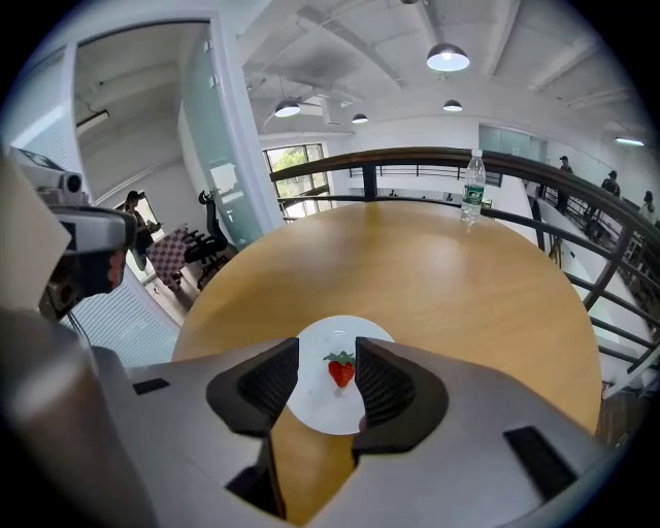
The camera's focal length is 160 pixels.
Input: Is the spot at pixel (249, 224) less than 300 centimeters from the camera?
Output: Yes
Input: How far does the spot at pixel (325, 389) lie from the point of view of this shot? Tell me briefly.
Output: Roughly 16 centimeters.
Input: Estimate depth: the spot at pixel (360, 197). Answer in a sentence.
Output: I'd estimate 81 centimeters.
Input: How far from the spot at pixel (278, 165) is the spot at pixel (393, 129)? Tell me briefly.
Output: ~425 centimeters
